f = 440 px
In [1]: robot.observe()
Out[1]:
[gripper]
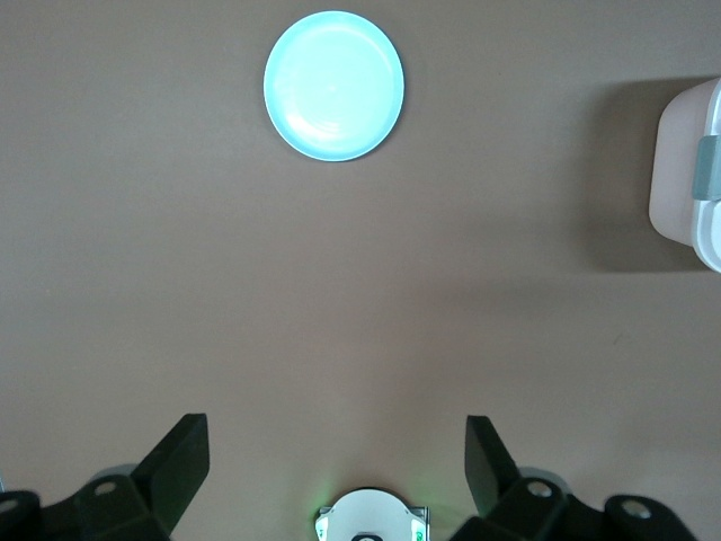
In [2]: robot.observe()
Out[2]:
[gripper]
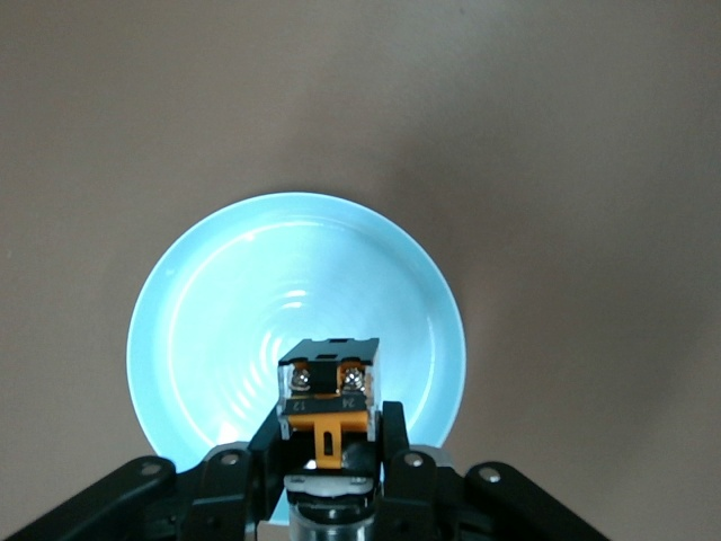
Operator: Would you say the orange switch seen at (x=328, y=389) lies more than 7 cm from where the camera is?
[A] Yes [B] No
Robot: [A]
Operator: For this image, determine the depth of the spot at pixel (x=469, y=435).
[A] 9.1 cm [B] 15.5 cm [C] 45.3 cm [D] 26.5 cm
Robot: [D]
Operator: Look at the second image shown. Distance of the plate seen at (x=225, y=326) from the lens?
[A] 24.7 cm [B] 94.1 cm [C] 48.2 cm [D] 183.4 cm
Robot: [A]
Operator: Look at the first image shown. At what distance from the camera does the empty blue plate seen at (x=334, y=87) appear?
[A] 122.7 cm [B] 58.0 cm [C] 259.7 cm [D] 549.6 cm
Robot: [B]
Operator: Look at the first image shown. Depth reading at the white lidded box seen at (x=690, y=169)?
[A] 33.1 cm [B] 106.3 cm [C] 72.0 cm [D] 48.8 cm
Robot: [D]
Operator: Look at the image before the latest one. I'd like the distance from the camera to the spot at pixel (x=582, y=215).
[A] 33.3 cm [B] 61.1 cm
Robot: [B]
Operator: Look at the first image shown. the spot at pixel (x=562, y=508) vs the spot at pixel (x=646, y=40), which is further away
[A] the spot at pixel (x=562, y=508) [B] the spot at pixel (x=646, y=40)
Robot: [B]
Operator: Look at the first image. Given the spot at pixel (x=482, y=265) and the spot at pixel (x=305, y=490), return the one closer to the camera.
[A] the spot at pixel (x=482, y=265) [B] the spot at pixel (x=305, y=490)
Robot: [A]
